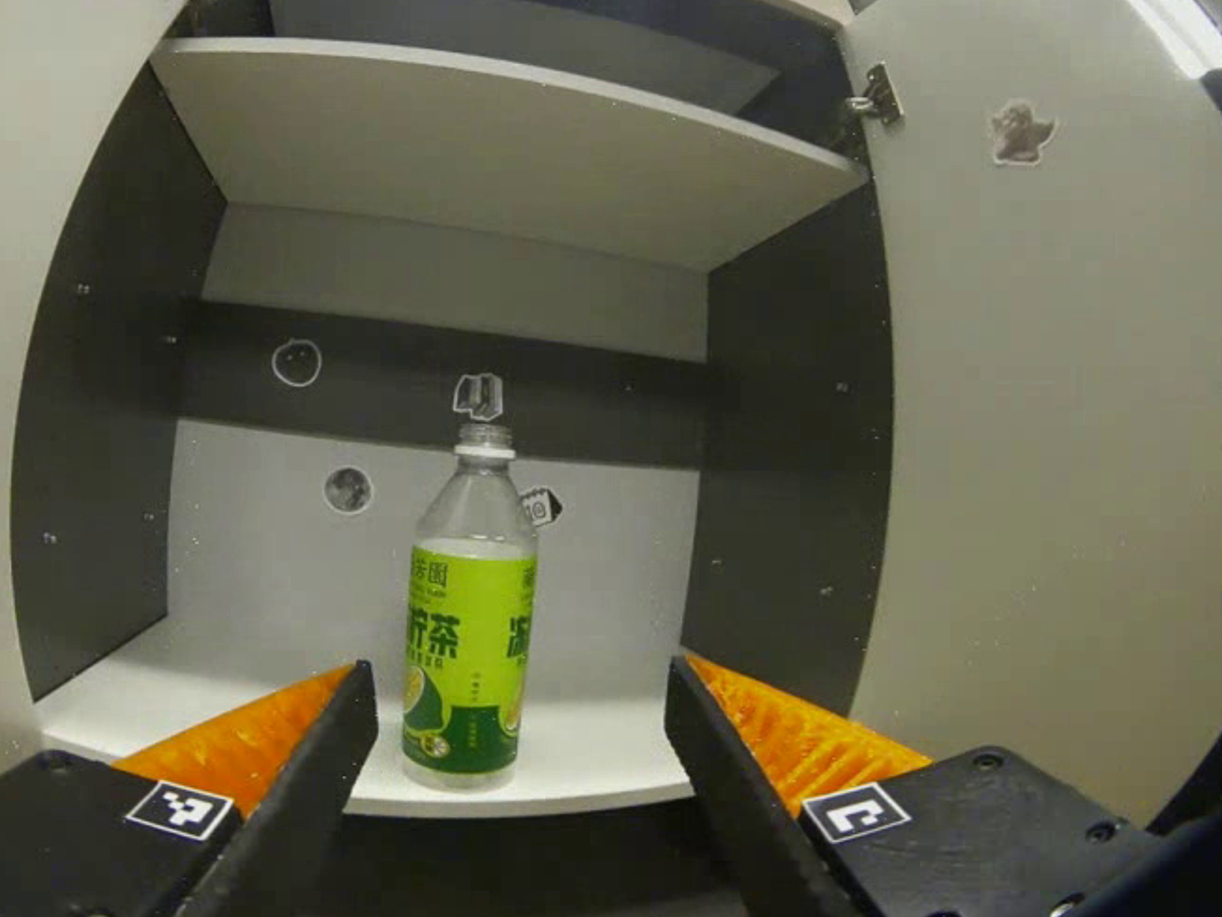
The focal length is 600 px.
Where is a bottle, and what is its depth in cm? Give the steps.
Location: (469, 602)
Opposite edges: (409, 602), (533, 610)
Size in pixels = sqrt((533 - 409)**2 + (610 - 602)**2) = 124 px
Real size ~ 5.5 cm
Distance from the camera = focal length * real size / size in pixels = 600 * 5.5 / 124 = 26.6 cm
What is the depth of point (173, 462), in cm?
44.0
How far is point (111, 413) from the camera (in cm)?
31.3
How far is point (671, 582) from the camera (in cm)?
53.1
